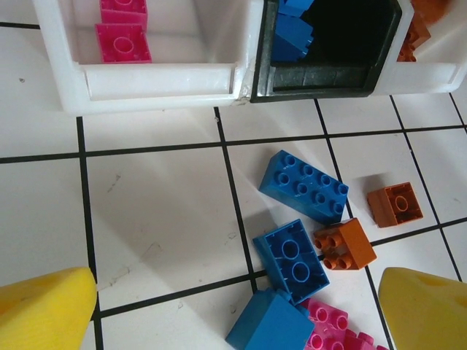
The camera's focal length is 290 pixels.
### What translation, sideways and vertical only, points the jaws at the black tray seen at <321, 79>, in centimetres? No need to be exact. Reply in plain English.
To center the black tray seen at <321, 79> on the tool axis, the gripper moves 7 cm to the right and 4 cm up.

### How far does the hand have to reach forward to get level with the blue brick seen at <270, 321>, in centimetres? No need to be exact. Reply in plain English.
The gripper's remaining advance to be level with the blue brick seen at <270, 321> is 4 cm.

### Side offset from my fingertips to the blue brick seen at <270, 321>, in centimetres? No need to be exact. Reply in plain English.
With respect to the gripper tips, the lateral displacement of the blue brick seen at <270, 321> is 2 cm to the right.

### Compute the up-down displacement of the blue brick seen at <270, 321> from the gripper's pointing axis in the gripper's frame. [centimetres] No need to be exact. Reply in plain English.
To bring the jaws onto the blue brick seen at <270, 321> vertically in the wrist view, the gripper should travel 8 cm down.

### Is the gripper going to be short of the black tray seen at <321, 79> even after moving 8 cm in the direction it points? (Y/N)
Y

